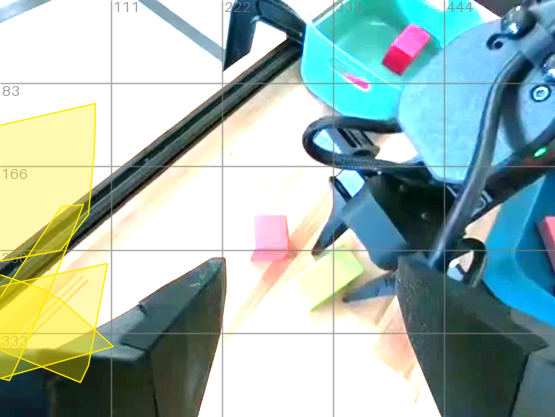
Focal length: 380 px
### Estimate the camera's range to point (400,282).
104 mm

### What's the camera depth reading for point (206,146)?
358 mm

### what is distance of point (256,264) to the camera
314 mm

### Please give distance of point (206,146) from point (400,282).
285 mm

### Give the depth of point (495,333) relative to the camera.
65 mm

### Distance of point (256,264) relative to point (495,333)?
257 mm

